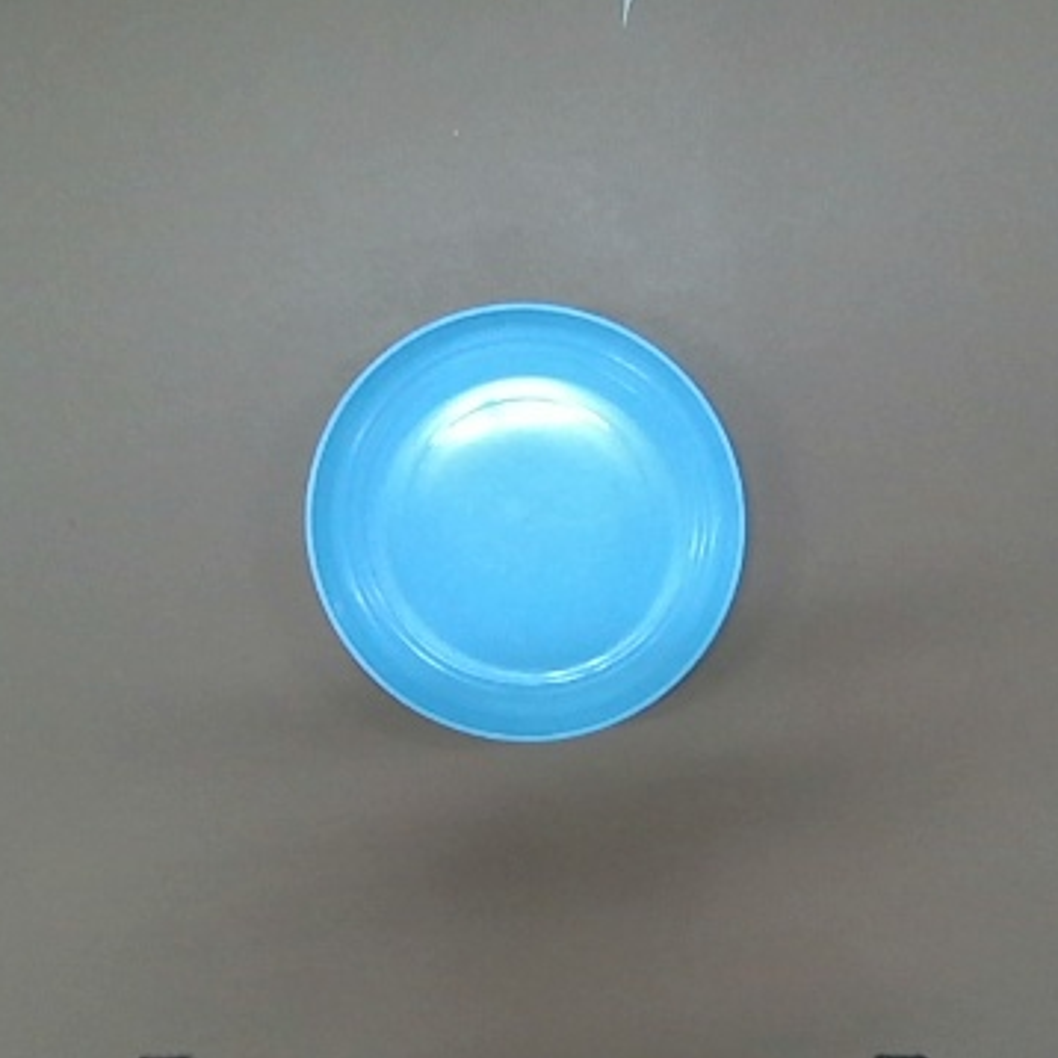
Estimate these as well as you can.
depth of the blue plate
Around 53.2 centimeters.
The blue plate — how wide is it in reality?
Looks like 19.6 centimeters.
